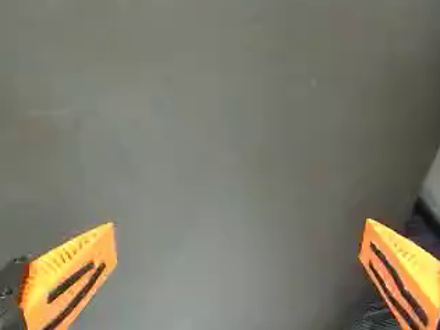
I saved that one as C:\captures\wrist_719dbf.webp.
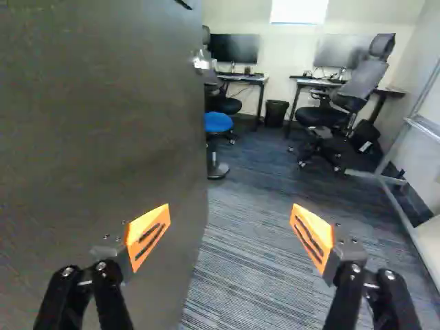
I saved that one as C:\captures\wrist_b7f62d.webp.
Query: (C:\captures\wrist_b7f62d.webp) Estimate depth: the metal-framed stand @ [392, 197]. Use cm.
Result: Roughly 132 cm.
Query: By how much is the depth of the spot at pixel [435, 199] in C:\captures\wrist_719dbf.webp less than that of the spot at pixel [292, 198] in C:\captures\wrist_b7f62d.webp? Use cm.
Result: 19 cm.
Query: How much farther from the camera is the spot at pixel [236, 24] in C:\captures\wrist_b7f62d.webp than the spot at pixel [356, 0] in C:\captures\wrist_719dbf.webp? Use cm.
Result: 216 cm.
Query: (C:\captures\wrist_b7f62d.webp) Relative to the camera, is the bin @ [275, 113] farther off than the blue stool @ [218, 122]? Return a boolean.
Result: True
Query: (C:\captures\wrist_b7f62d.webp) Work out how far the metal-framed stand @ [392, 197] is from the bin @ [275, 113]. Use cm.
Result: Roughly 190 cm.
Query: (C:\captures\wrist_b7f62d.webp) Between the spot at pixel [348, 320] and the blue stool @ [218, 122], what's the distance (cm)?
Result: Roughly 134 cm.
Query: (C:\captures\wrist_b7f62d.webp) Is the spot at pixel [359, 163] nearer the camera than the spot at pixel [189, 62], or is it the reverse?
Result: The spot at pixel [189, 62].
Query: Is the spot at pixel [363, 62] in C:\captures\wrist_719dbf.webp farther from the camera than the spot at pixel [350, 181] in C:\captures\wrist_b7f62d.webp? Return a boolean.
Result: False
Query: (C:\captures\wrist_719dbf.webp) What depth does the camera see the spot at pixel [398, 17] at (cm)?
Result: Roughly 30 cm.
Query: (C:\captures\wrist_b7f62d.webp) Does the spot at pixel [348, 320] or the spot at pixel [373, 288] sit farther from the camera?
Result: The spot at pixel [373, 288].
